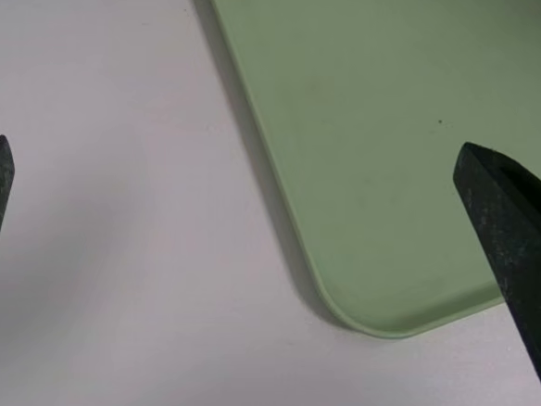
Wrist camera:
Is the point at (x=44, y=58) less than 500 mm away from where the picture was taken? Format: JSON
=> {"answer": true}
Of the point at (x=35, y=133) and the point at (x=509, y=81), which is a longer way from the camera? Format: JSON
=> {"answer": "point at (x=509, y=81)"}
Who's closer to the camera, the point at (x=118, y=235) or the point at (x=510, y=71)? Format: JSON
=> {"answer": "point at (x=118, y=235)"}
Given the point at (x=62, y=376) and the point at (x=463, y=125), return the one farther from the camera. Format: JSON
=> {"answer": "point at (x=463, y=125)"}
